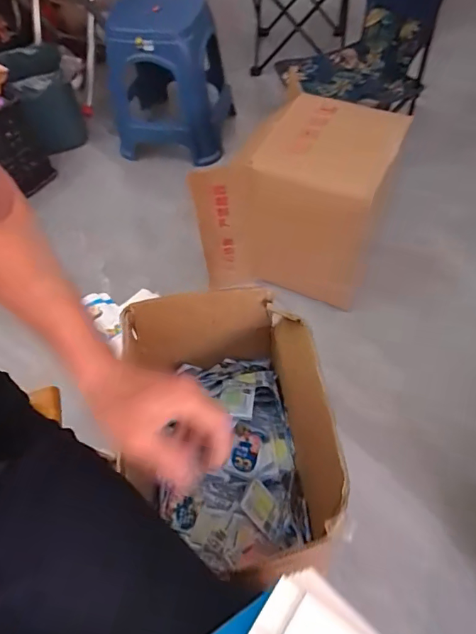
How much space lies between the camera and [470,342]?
103.7cm

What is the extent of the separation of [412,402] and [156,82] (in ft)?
4.51

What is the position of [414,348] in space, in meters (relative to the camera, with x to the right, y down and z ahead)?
(0.420, 0.074, 1.047)

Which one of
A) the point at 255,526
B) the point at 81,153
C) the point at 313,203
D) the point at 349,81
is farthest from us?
the point at 81,153

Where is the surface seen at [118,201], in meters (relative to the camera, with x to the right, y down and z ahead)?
(-0.373, -0.362, 1.382)

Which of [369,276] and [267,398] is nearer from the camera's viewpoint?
[267,398]

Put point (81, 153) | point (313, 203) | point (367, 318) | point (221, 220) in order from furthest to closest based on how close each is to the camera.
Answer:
point (81, 153)
point (367, 318)
point (221, 220)
point (313, 203)

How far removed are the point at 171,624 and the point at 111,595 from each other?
0.06m

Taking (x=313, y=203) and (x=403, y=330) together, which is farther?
(x=403, y=330)

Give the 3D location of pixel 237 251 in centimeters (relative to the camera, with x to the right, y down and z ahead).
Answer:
(-0.2, -15.8, 105.3)

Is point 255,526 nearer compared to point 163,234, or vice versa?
point 255,526

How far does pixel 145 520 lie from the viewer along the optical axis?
1.378ft

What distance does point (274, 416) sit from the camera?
903 millimetres

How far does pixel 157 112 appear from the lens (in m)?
1.64

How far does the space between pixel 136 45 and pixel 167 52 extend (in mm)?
83

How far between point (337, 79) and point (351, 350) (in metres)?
0.80

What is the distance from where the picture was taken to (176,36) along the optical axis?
1.14m

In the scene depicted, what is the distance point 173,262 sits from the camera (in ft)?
4.33

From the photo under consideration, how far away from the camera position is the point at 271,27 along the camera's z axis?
69.28 inches

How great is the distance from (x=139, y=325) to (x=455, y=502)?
68.7 cm

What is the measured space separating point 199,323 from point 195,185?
0.34 meters

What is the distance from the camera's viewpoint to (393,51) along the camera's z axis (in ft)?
3.75

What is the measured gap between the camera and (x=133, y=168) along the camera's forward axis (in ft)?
4.85
